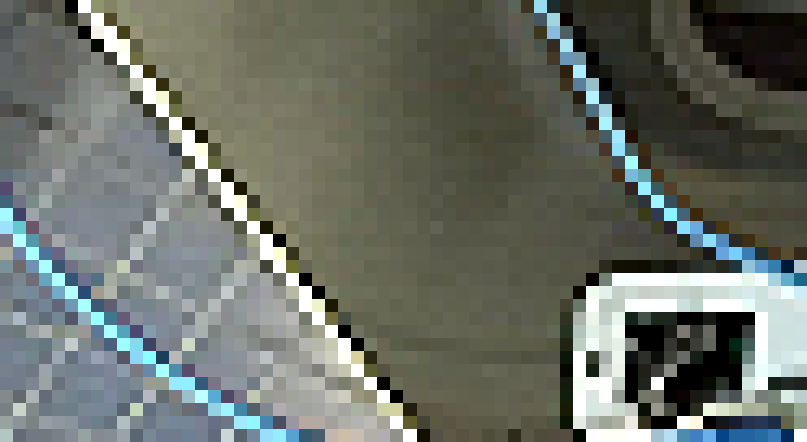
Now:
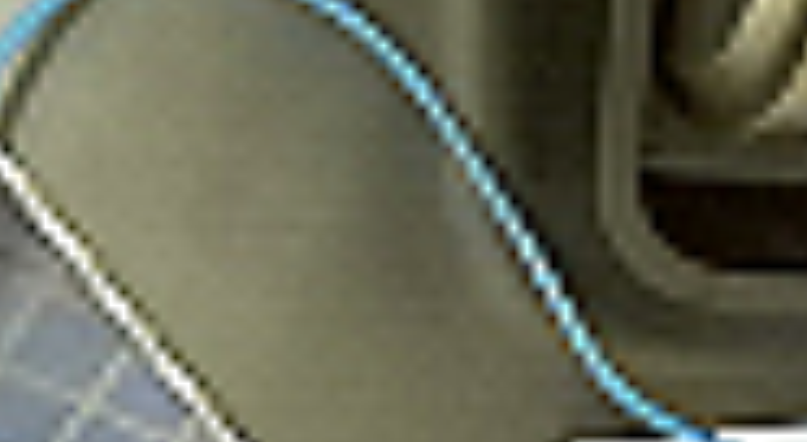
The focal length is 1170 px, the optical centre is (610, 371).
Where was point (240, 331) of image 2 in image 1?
[283, 137]
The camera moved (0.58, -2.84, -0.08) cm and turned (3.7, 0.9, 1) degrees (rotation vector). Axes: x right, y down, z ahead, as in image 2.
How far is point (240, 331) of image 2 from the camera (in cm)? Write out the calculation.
Same point in image 1: (283, 137)
Lens distortion: small
With the camera's turn undone = (283, 137) rotated by (-3.7, -0.9, -1) degrees = (263, 220)
Shift in y = 220 - 331 = -111 px
Pixels from centre = 220 - 371 = -151 px
Depth = (focal length * move down - pixels from centre * move ahead) / shift = (1170 * (-2.84) - (-151) * (-0.08)) / (-111) = (-3322.8 - 12.08) / (-111) = -3334.88 / (-111) = 30.0 cm
